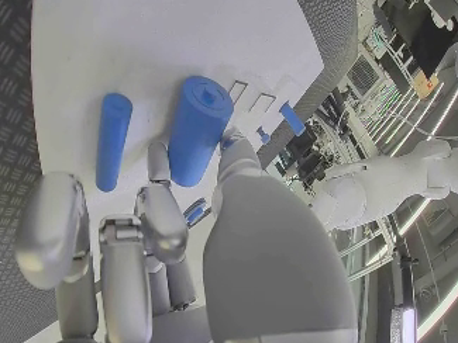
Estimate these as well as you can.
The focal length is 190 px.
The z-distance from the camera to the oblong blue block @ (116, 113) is 3.0 inches.
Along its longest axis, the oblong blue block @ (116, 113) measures 1.9 inches.
